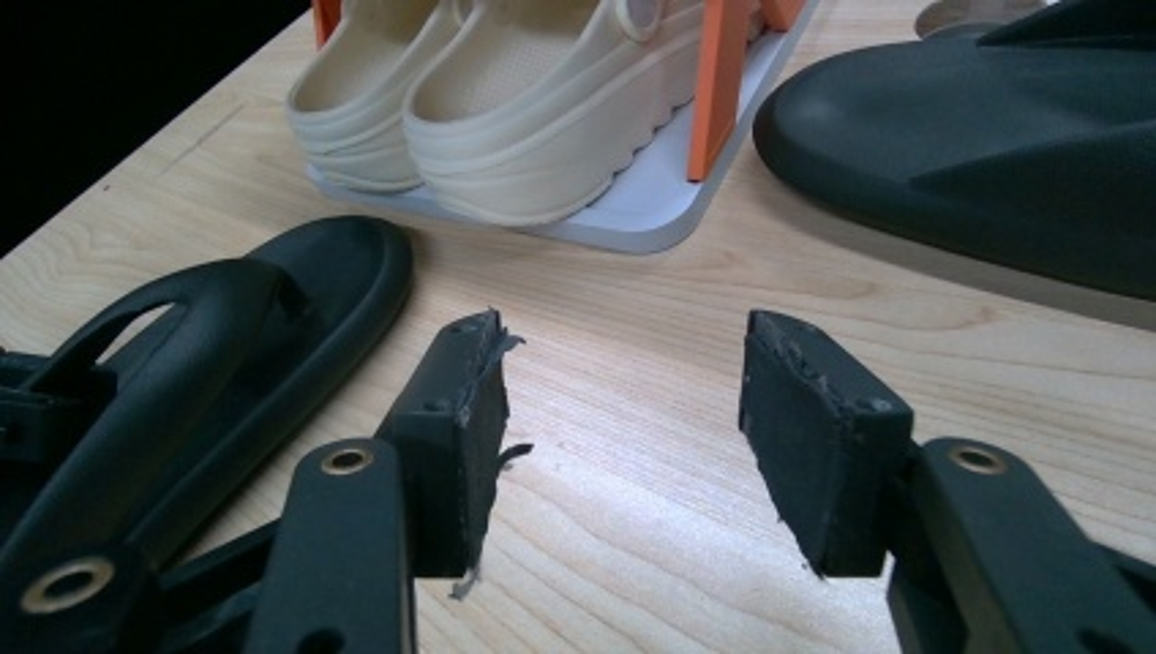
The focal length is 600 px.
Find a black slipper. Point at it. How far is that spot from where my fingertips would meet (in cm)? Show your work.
Where the fingertips would meet: at (623, 361), depth ≈ 11.2 cm
Black slipper: at (178, 415), depth ≈ 19.7 cm
Forward = object depth - fingertip depth = 19.7 - 11.2 = 8.5 cm
Right of the fingertips ≈ -14.2 cm
Down from the fingertips ≈ 2.3 cm
Distance = √(forward² + right² + down²) = √(8.5² + (-14.2)² + 2.3²) = 16.7 cm
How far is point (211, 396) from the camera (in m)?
0.205
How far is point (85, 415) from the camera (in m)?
0.220
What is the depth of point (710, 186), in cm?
24.0
